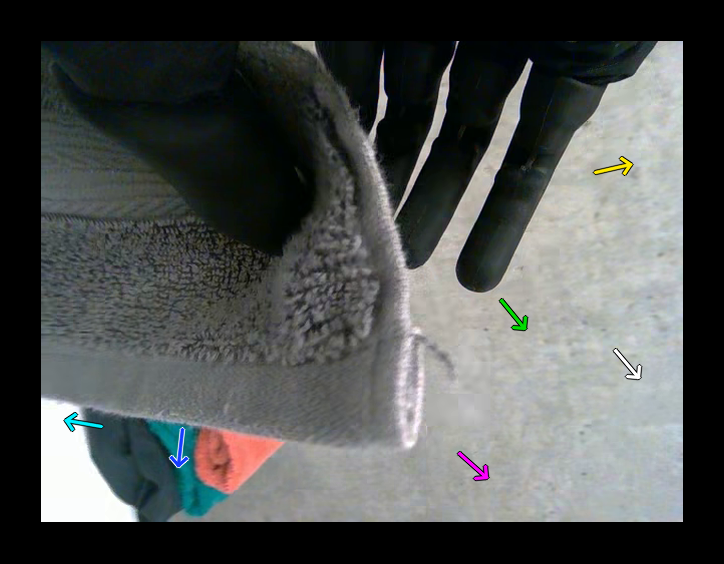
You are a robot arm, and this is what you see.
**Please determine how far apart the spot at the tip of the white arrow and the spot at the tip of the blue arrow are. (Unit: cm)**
75.3 centimetres

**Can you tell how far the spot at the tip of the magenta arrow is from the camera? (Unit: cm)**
84.7 centimetres

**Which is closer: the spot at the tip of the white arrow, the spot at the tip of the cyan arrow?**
the spot at the tip of the cyan arrow

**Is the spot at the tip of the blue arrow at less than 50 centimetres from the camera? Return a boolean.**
true

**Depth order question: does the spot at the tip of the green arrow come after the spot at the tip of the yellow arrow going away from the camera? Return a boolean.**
true

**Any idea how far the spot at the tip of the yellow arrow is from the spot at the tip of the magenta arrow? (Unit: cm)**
66.9 centimetres

